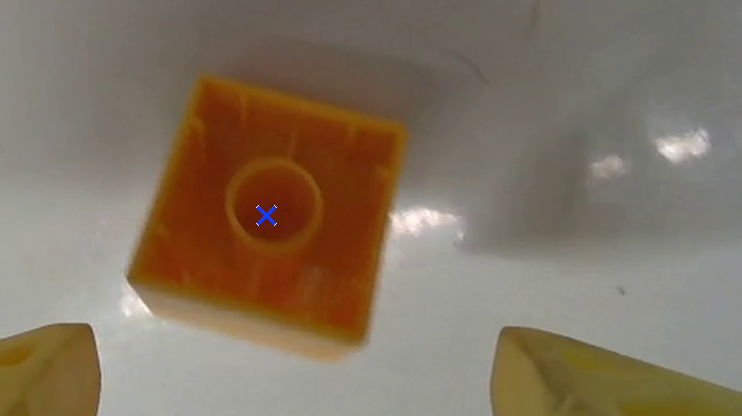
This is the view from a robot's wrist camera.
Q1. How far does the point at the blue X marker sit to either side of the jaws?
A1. Approximately 0.4 centimeters left.

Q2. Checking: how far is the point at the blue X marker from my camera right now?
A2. The camera is 9.2 centimeters from the point at the blue X marker.

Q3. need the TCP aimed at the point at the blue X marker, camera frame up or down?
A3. Shift up.

